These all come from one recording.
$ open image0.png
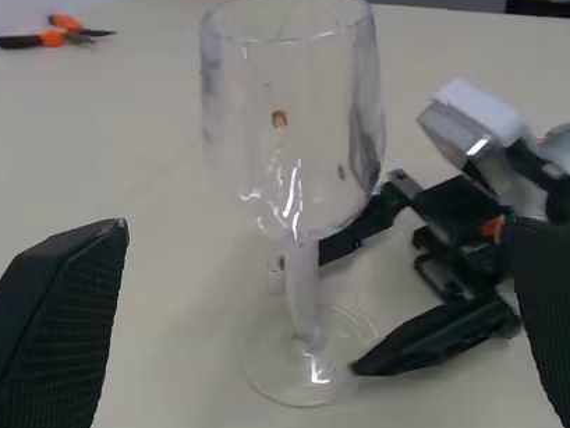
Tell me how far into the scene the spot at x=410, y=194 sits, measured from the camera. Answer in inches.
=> 12.9in.
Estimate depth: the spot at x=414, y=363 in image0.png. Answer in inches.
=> 10.2in.
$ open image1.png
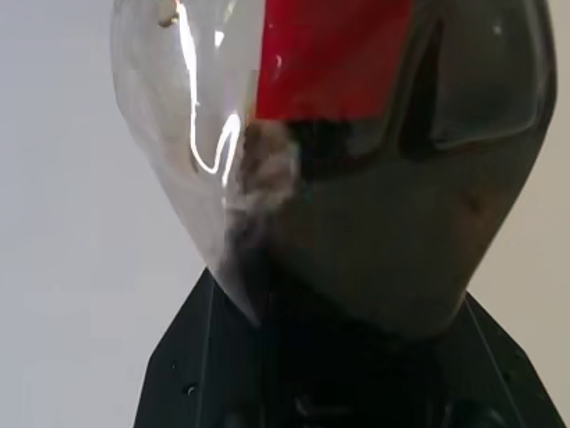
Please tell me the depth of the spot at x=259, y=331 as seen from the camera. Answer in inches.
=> 2.8in.
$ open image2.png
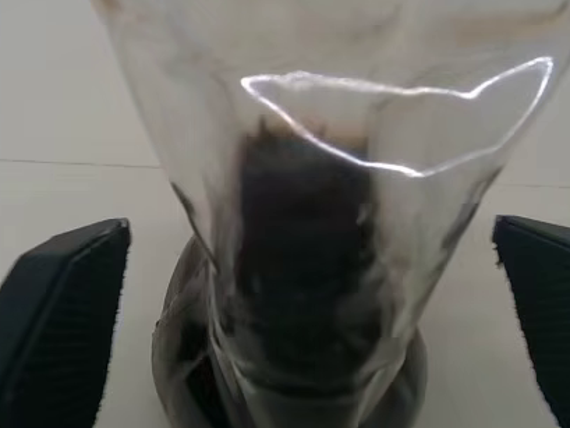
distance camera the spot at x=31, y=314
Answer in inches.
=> 2.6in.
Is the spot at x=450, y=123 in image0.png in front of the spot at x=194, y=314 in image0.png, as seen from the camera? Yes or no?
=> Yes.
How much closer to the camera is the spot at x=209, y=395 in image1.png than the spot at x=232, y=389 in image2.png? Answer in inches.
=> 0.9in.
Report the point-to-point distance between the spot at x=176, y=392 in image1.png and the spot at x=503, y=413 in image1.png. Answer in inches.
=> 1.5in.
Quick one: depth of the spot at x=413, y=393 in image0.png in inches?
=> 10.6in.
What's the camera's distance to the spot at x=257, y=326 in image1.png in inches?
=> 2.8in.
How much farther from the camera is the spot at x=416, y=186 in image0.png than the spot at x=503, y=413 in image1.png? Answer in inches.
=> 10.7in.
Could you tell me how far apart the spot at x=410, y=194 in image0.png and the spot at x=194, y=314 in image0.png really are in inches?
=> 5.7in.
